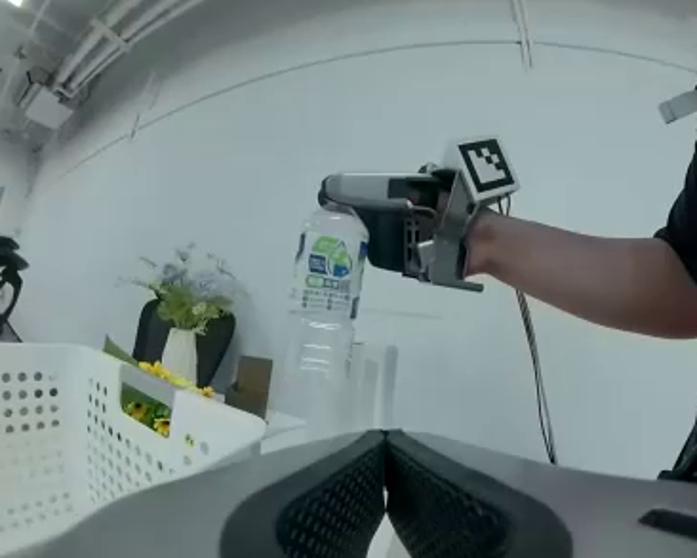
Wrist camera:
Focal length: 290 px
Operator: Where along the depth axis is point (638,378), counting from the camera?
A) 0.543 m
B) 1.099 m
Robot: A)
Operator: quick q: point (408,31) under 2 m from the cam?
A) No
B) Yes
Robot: B)
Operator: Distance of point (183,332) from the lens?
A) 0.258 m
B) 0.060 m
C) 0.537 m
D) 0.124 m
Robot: C)
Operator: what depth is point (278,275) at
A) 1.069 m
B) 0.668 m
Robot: A)
